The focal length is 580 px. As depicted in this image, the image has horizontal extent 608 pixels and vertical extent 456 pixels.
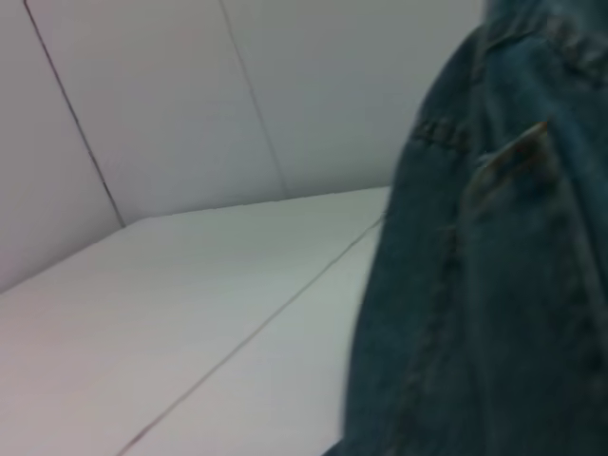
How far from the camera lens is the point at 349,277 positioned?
1.705 ft

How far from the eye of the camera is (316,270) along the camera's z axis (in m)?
0.561

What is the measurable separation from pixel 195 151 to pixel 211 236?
0.180m

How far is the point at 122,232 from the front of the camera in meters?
1.028

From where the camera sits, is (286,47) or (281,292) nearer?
(281,292)

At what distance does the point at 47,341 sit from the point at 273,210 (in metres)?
0.344

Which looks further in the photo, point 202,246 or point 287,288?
point 202,246

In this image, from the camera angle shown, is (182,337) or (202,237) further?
(202,237)

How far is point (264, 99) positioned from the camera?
82.3cm

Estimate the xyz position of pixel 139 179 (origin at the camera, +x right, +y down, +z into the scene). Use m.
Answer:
(-0.275, -0.090, 1.006)

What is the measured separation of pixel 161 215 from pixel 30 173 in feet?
0.712

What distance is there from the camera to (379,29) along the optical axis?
2.297 ft

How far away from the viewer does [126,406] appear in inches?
17.04

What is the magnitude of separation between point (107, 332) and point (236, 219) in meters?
0.301

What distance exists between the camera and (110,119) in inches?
38.17

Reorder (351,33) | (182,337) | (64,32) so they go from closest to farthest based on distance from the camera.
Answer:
(182,337)
(351,33)
(64,32)

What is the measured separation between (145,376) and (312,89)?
0.460m

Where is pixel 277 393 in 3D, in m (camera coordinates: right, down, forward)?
(-0.013, 0.108, 0.382)

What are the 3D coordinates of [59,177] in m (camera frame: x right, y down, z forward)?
(-0.393, -0.088, 0.961)

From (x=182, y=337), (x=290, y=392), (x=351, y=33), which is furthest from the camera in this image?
(x=351, y=33)

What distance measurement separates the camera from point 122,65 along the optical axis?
911 millimetres

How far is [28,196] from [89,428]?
607 mm

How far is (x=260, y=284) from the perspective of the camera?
57.4 cm
